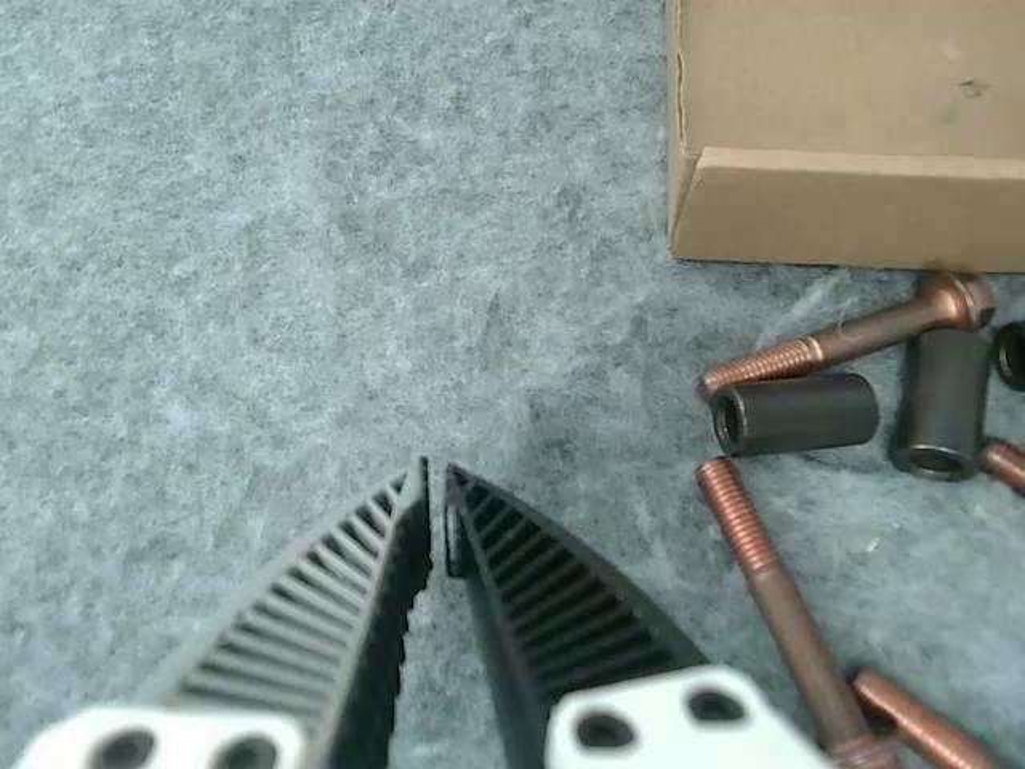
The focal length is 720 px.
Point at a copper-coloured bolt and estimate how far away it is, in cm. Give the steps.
Position in the image: (952, 300)
Edge pixels: (743, 355), (991, 290)
Span in pixels = sqrt((991 - 743)**2 + (355 - 290)**2) = 256 px
Physical span ~ 6.2 cm
Distance from the camera = focal length * physical span / span in pixels = 720 * 6.2 / 256 = 17.4 cm
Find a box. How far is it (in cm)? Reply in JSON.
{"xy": [849, 132], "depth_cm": 21.8}
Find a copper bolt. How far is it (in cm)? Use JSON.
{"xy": [931, 736], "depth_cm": 14.7}
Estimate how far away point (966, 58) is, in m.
0.229
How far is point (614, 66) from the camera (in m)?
0.232
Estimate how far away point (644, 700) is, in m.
0.074
